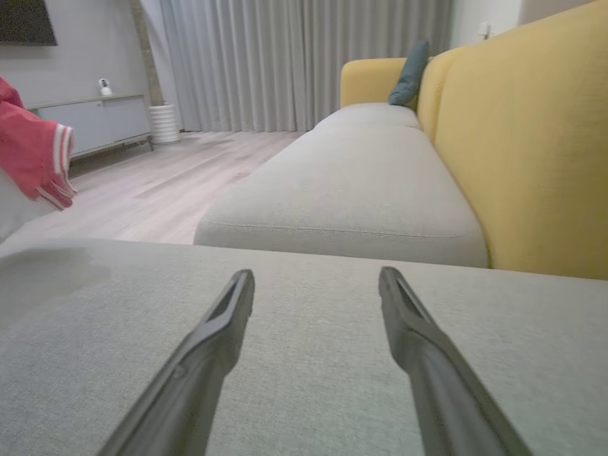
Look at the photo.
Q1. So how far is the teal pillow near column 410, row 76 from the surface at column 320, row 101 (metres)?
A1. 1.66 meters.

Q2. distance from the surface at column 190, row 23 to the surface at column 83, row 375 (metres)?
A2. 4.26 meters.

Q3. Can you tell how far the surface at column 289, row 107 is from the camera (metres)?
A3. 3.73 meters.

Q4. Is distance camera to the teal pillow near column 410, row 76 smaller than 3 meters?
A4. Yes.

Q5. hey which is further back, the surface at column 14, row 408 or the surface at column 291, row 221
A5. The surface at column 291, row 221.

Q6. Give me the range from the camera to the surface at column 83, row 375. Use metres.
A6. 0.23 meters.

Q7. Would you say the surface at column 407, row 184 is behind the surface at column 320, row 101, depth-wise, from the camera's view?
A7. No.

